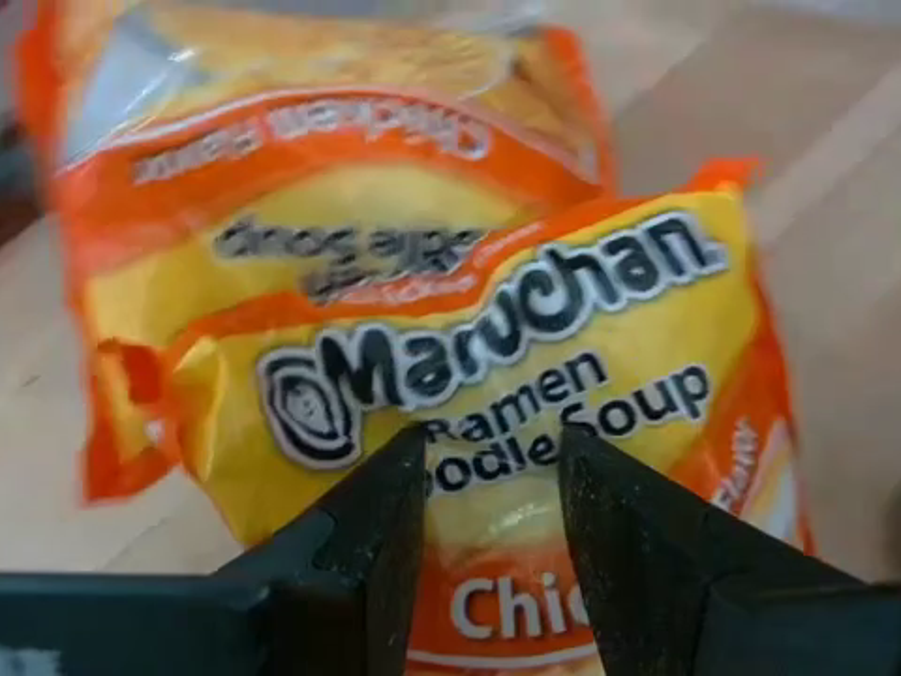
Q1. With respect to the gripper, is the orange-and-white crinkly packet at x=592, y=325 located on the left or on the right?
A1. right

